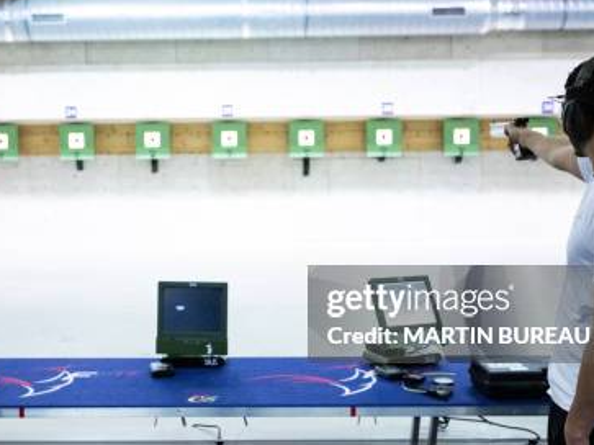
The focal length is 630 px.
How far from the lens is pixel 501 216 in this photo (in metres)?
7.68

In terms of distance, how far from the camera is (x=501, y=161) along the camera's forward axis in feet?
25.0

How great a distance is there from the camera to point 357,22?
625cm

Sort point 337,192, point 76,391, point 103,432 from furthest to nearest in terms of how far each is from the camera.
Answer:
point 337,192 > point 103,432 > point 76,391

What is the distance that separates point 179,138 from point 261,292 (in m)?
2.21

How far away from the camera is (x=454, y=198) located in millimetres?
7604

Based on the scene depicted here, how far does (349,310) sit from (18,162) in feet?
13.9

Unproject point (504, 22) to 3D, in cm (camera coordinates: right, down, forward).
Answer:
(202, -197, 648)

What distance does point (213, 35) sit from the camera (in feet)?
20.1

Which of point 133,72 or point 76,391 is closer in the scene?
point 76,391

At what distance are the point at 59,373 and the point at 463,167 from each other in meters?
5.96

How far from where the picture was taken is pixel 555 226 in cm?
778

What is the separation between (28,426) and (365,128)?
16.4 feet

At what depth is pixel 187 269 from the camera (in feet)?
21.6

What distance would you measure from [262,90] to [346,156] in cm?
130

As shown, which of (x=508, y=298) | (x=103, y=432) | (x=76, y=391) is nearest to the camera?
(x=76, y=391)

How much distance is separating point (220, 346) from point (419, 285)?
84cm

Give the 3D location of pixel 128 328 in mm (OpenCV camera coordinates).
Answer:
(-1385, 868, 5111)

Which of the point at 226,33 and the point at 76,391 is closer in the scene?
the point at 76,391

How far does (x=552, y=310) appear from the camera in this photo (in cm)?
574

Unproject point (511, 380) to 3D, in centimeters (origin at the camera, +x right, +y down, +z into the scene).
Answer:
(72, 53, 228)

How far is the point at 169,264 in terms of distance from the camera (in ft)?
22.4

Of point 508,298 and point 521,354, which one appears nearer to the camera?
point 521,354
